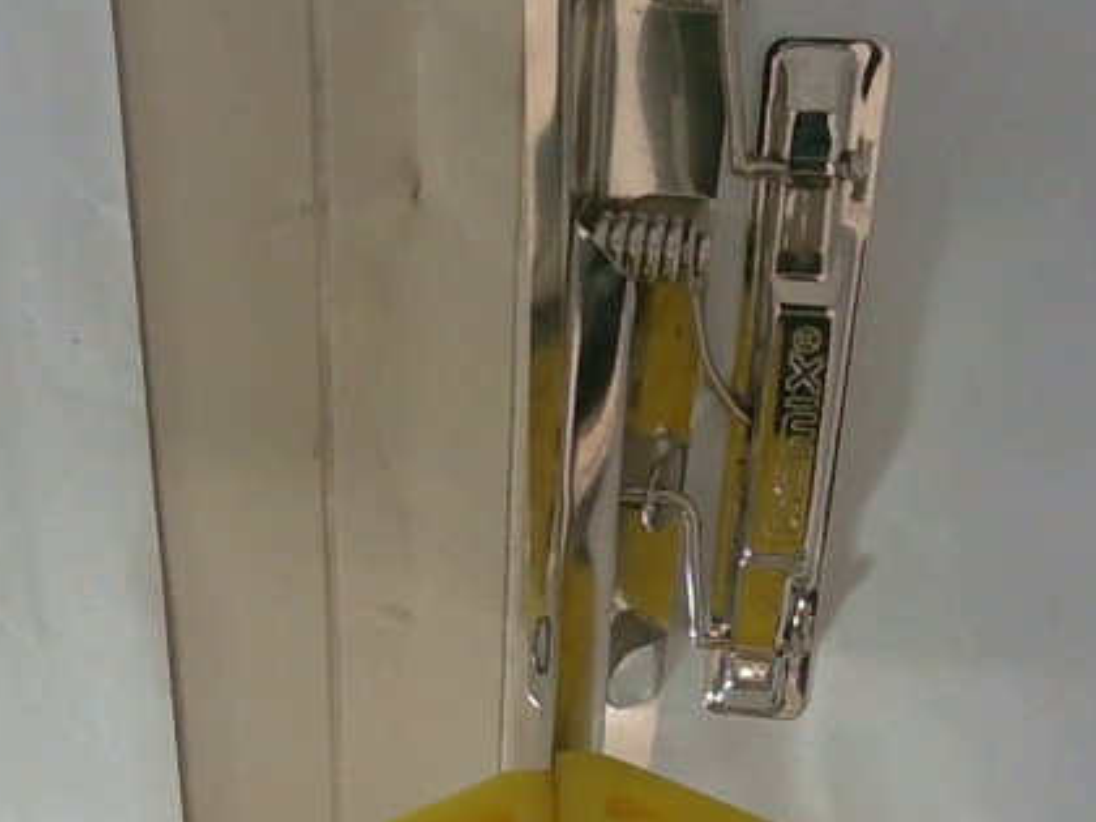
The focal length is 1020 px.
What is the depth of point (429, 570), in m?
0.11
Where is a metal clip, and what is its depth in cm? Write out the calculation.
Position in the image: (638, 113)
Edges: (520, 299), (854, 308)
Apparent size = √((854 − 520)² + (308 − 299)²) = 334 px
True size ≈ 3.1 cm
Distance = focal length × true size / apparent size = 1020 × 3.1 / 334 = 9.5 cm
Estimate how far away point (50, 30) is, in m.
0.10
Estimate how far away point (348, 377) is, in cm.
10.3
